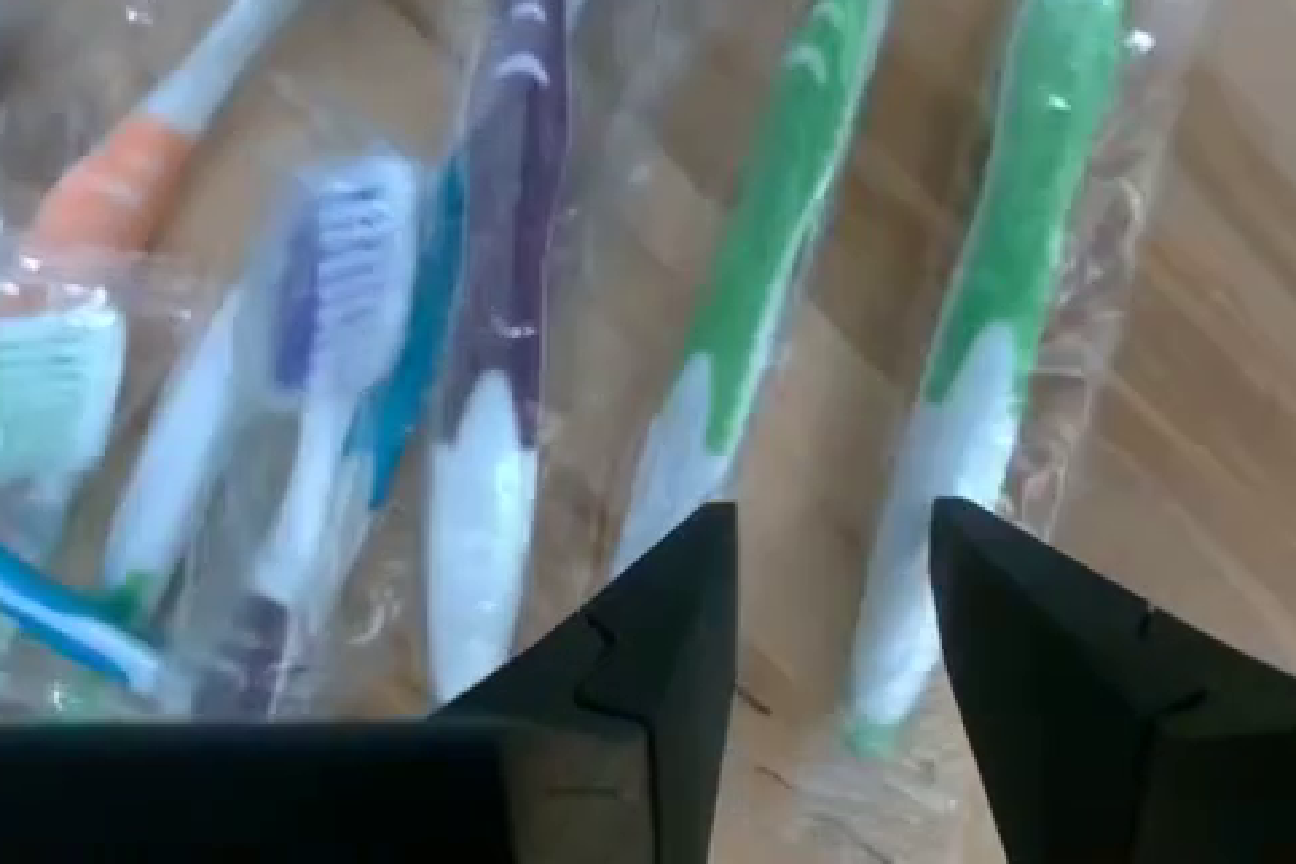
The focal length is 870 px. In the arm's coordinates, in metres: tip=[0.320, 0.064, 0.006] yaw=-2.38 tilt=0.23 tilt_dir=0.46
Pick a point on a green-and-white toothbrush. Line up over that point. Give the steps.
Green-and-white toothbrush: pixel (782, 189)
Where the gripper would land: (861, 493)
Error right in the image ≈ -0.010 m
Error up in the image ≈ 0.041 m
Image right, in the arm's axes = (cos(yaw), sin(yaw)) = (cos(-2.38), sin(-2.38)) = (-0.724, -0.690)
Image up, in the arm's axes = (-sin(yaw), cos(yaw)) = (0.690, -0.724)
Move = error right * image right + error up * image up = -0.010 * (-0.724, -0.690) + 0.041 * (0.690, -0.724) = (0.036, -0.023) m
Target = tip + move = (0.320, 0.064) + (0.036, -0.023) = (0.356, 0.041) m
Distance to move = sqrt(0.036^2 + (-0.023)^2) = 0.043 m
Lined up to begin with (within 0.02 m)? 0.043 >= 0.02, so no
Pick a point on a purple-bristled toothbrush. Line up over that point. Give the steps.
Purple-bristled toothbrush: pixel (484, 473)
Where the gripper would land: (861, 493)
Error right in the image ≈ -0.050 m
Error up in the image ≈ 0.003 m
Image right, in the arm's axes = (cos(yaw), sin(yaw)) = (cos(-2.38), sin(-2.38)) = (-0.724, -0.690)
Image up, in the arm's axes = (-sin(yaw), cos(yaw)) = (0.690, -0.724)
Move = error right * image right + error up * image up = -0.050 * (-0.724, -0.690) + 0.003 * (0.690, -0.724) = (0.038, 0.032) m
Target = tip + move = (0.320, 0.064) + (0.038, 0.032) = (0.358, 0.096) m
Distance to move = sqrt(0.038^2 + 0.032^2) = 0.050 m
Lined up to begin with (within 0.02 m)? 0.050 >= 0.02, so no
